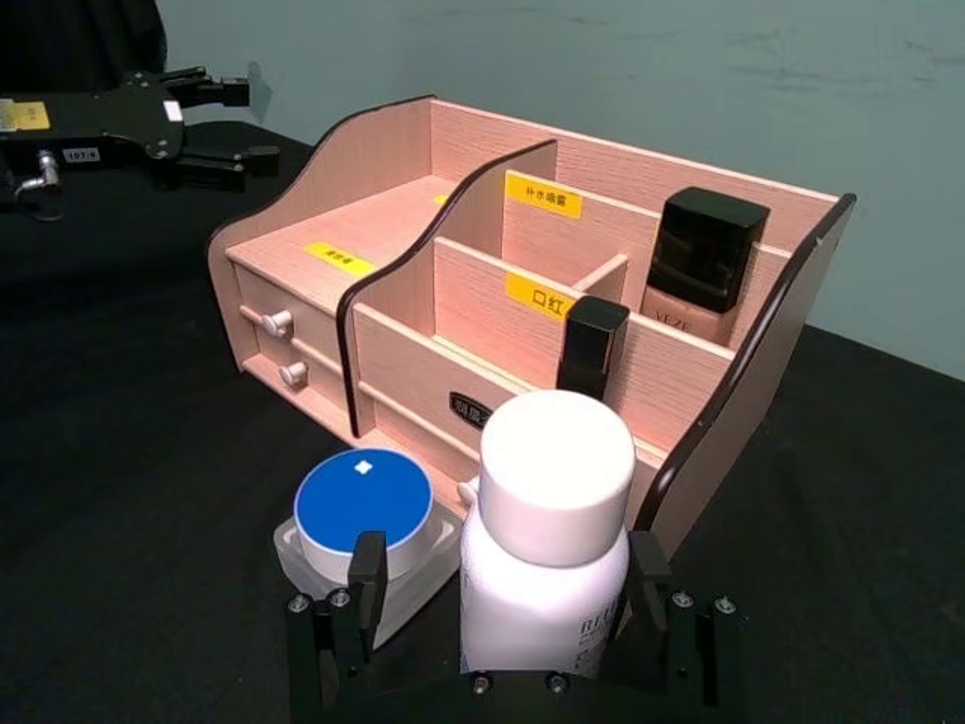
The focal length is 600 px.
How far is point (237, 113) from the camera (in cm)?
84.6
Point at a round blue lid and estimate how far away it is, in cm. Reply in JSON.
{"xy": [367, 489], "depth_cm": 23.5}
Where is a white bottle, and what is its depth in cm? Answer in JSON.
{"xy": [545, 536], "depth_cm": 12.9}
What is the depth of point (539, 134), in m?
0.366
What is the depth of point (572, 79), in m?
0.491
